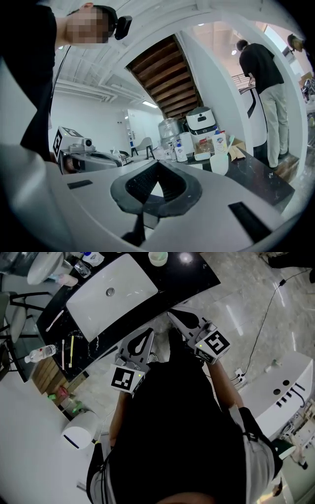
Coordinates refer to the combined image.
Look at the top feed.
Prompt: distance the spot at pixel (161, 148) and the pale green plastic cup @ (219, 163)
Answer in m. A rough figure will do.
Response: 0.5

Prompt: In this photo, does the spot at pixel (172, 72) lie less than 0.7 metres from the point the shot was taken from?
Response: No.

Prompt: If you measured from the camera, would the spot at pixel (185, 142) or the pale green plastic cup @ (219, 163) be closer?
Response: pale green plastic cup @ (219, 163)

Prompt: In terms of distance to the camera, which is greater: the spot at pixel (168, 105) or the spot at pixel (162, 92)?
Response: spot at pixel (168, 105)

